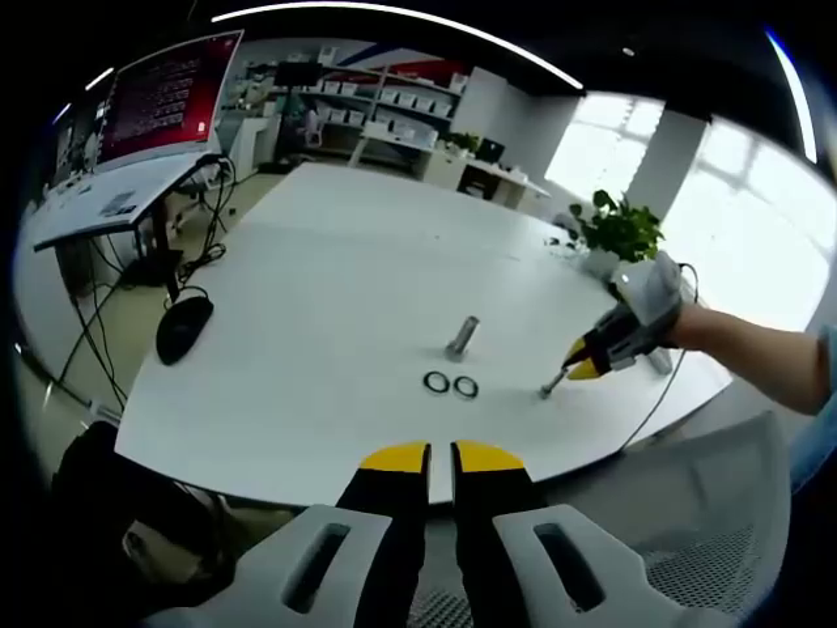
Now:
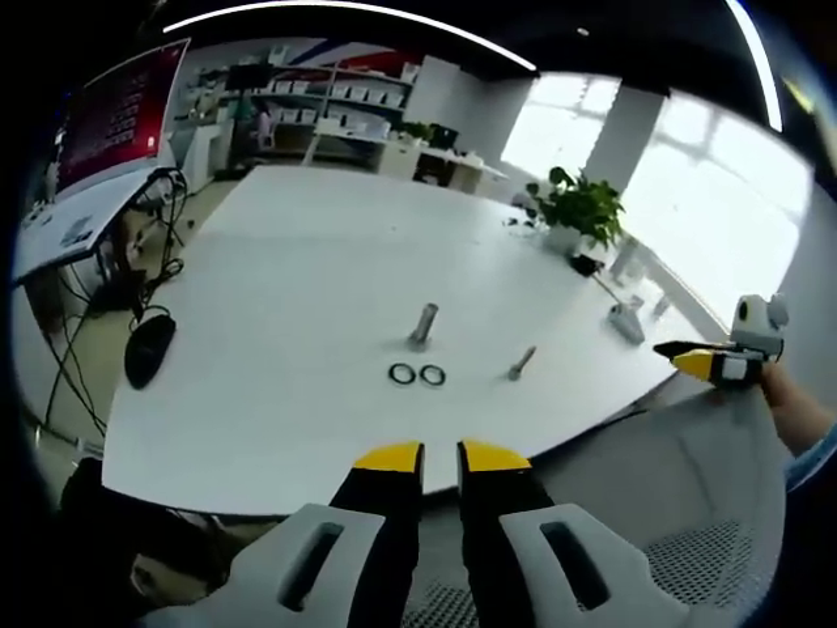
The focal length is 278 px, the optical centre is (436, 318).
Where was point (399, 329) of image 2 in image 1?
[438, 337]
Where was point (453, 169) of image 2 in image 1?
[497, 183]
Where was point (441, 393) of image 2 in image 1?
[473, 405]
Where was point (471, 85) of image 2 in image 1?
[518, 100]
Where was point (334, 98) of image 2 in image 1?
[382, 103]
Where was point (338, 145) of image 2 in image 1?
[384, 150]
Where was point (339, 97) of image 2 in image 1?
[387, 102]
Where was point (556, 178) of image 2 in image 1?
[600, 201]
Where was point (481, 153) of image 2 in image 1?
[526, 169]
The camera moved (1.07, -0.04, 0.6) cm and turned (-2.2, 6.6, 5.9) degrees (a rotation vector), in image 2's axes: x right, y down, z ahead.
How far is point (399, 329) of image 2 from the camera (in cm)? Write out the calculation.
In image 1: (438, 337)
Lens distortion: small
Without the rotation = (438, 337) rotated by (2.2, -6.6, -5.9) degrees = (407, 328)
Parallax in x = 407 - 399 = 8 px, too small to triangulate
Depth ≈ 40.6 cm
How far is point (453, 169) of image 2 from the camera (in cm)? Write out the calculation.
In image 1: (497, 183)
Lens distortion: too large to triangulate
Depth ≈ 337.2 cm
